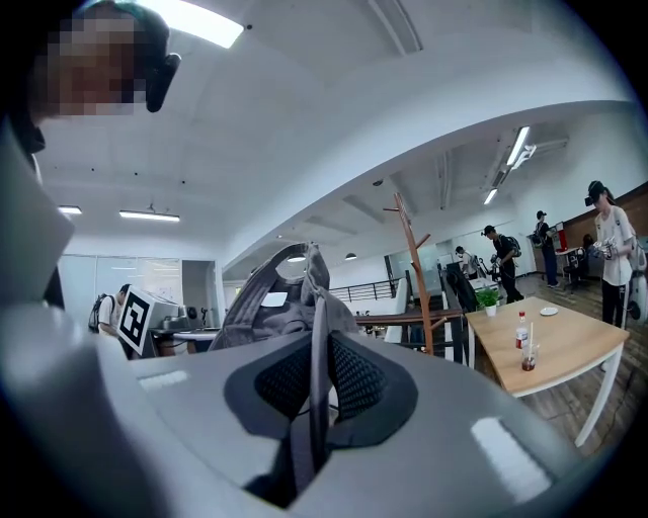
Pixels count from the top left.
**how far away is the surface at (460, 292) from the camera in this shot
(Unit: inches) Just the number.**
61.0

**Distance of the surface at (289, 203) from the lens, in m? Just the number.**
1.499

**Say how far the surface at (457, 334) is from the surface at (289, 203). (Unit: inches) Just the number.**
69.3

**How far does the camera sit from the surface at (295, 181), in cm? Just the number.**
146.9

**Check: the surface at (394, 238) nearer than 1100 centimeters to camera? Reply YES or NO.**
YES

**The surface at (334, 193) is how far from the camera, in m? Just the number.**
1.187

